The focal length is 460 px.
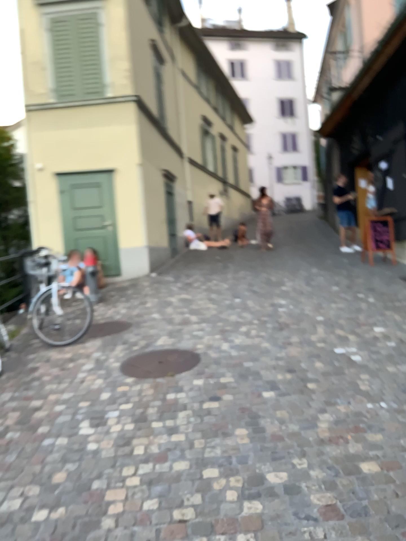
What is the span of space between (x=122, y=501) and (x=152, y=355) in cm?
216

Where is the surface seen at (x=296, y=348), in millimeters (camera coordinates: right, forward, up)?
(876, 4270, -785)

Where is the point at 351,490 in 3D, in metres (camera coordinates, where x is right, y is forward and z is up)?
(0.71, 2.18, -1.07)

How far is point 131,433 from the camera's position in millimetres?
2930

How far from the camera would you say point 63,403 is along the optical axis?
3.47 m

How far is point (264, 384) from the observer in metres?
3.51

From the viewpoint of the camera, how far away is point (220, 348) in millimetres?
4438

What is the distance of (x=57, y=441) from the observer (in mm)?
2891

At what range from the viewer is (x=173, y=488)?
2.32m

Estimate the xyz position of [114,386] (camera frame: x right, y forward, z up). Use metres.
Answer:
(-0.71, 3.71, -0.99)

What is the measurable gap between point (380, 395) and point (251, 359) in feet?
3.95

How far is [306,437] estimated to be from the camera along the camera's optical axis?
2689 mm

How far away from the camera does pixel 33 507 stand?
2.25m

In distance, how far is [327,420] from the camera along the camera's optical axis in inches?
113

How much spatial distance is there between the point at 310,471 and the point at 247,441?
45 cm

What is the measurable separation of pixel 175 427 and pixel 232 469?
63 cm
